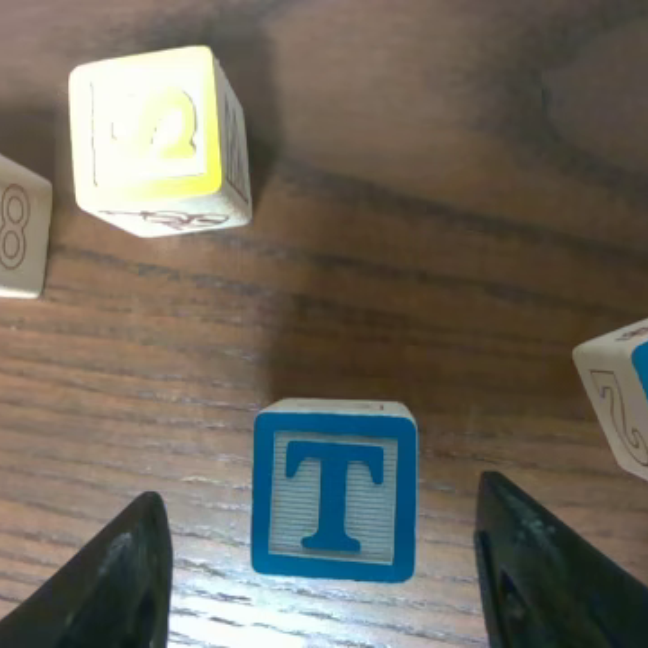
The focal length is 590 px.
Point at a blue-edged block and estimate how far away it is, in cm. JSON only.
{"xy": [337, 447], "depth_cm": 10.6}
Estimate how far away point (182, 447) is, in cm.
14.0
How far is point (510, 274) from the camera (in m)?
0.135
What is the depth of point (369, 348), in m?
0.137
